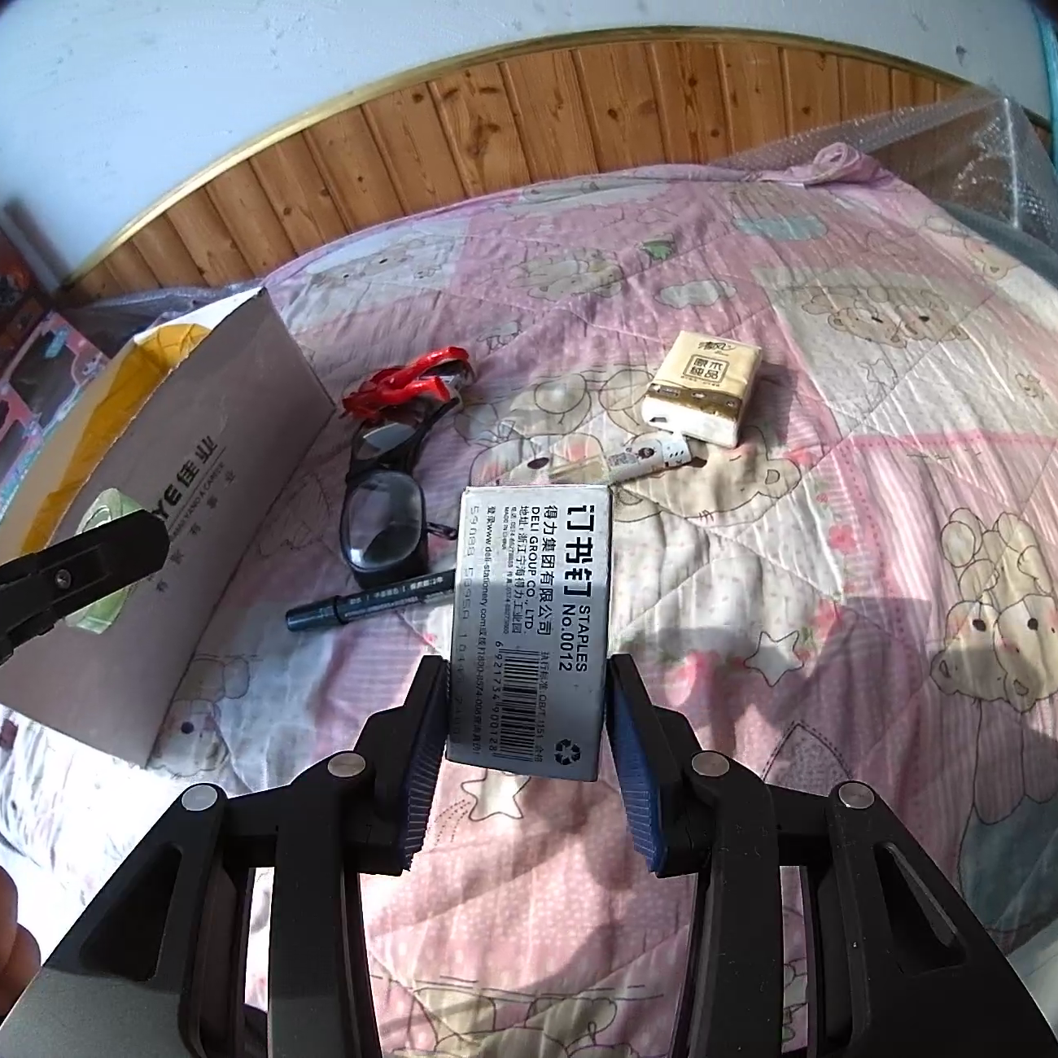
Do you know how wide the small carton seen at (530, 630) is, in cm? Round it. 4 cm
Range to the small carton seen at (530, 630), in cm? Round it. 11 cm
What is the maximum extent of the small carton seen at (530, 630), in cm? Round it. 7 cm
